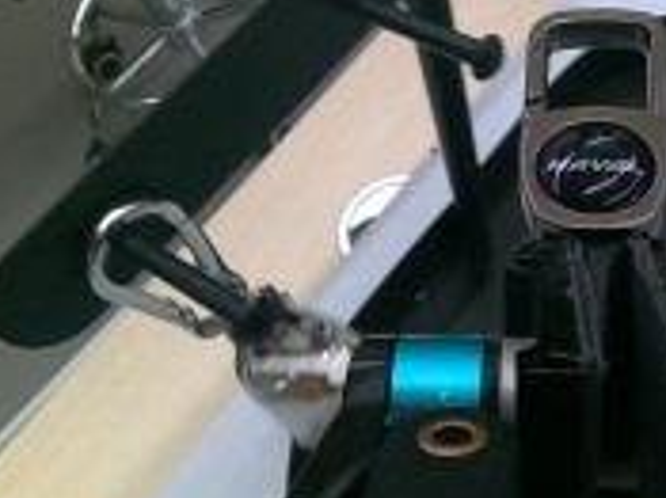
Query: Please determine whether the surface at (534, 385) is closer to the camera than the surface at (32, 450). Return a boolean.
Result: true
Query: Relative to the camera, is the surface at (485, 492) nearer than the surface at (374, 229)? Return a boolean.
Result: true
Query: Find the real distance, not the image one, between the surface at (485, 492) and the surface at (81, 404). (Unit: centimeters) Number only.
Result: 35.2
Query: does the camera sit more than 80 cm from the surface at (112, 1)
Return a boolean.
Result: true
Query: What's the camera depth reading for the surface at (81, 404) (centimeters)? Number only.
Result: 39.2
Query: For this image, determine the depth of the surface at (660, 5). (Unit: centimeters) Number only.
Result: 38.6
